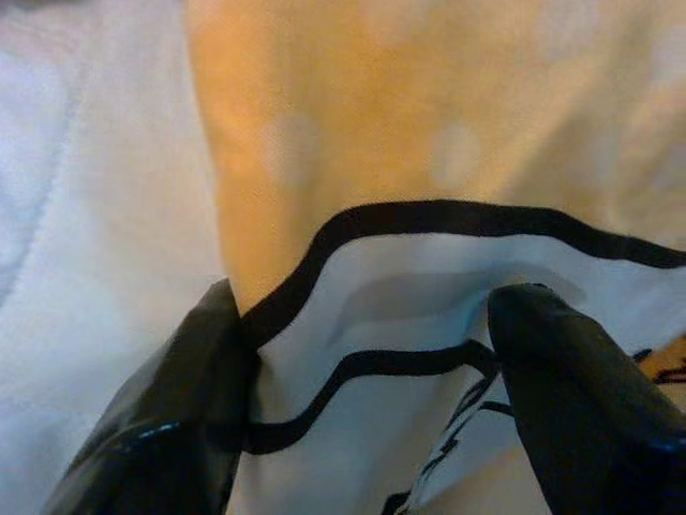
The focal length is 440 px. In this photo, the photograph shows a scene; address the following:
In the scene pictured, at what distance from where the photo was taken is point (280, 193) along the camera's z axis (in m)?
0.07

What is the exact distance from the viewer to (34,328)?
0.09 meters

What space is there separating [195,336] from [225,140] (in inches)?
1.20

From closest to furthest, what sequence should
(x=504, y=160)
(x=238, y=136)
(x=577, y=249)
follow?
(x=238, y=136)
(x=504, y=160)
(x=577, y=249)

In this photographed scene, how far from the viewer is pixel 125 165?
91 millimetres

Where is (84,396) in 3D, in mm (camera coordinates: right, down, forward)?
(-54, 29, 90)

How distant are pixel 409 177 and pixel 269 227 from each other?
28 mm

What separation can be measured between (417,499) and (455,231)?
0.09m

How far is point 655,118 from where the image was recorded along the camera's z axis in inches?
3.65

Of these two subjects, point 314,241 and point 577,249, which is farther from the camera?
point 577,249

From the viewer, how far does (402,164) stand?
0.08 metres

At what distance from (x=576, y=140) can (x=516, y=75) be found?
2.1 cm

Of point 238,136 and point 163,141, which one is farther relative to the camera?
point 163,141

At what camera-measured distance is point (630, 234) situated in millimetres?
112

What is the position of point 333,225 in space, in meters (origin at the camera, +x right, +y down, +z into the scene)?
(-0.002, -0.005, 0.077)

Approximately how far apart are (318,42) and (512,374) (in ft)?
0.24

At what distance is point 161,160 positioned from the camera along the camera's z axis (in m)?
0.09

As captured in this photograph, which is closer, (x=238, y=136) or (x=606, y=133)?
(x=238, y=136)

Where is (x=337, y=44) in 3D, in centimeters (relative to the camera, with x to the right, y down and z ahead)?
(-0.1, -3.2, 6.6)

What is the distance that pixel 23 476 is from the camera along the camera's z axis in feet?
0.29

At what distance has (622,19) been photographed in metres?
0.08

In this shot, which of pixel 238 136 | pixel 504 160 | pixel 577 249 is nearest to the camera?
pixel 238 136

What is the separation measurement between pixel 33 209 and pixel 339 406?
0.07 meters
